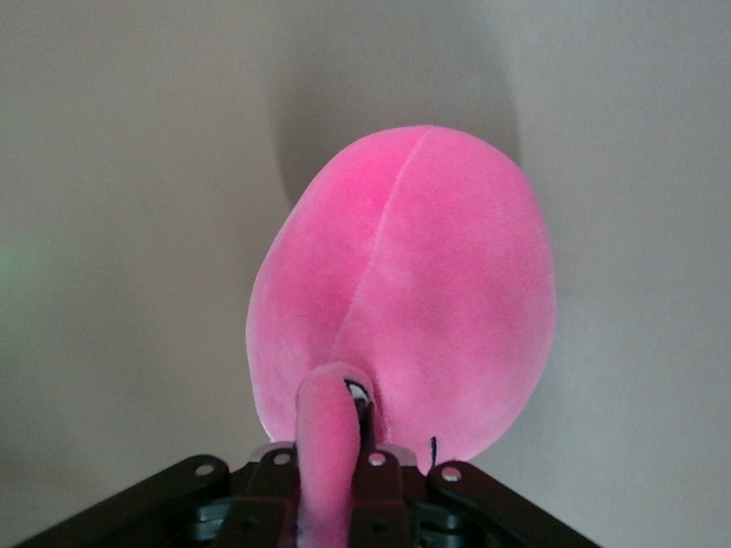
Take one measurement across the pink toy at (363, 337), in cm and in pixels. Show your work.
True span ≈ 13.8 cm
Opposite edges: (252, 373), (552, 278)
Apparent span = √((552 − 252)² + (373 − 278)²) = 315 px
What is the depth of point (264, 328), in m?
0.17
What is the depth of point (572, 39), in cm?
22.5
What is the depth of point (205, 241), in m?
0.34
